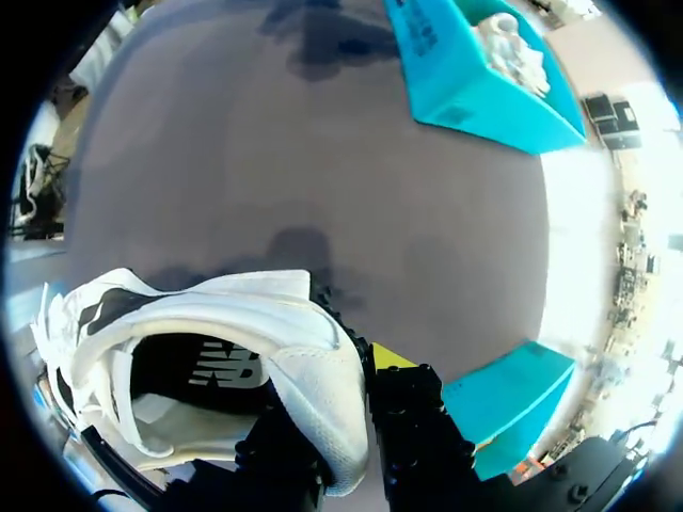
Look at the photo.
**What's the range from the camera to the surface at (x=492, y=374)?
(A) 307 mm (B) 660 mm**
A

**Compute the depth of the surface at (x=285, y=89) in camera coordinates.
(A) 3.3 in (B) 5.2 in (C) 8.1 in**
C

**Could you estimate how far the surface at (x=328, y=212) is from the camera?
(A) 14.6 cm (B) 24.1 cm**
B

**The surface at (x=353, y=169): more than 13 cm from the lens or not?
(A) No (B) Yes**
B

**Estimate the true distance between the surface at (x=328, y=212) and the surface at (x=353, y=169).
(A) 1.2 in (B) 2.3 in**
B

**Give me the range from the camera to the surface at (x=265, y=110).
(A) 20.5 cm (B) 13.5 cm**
A

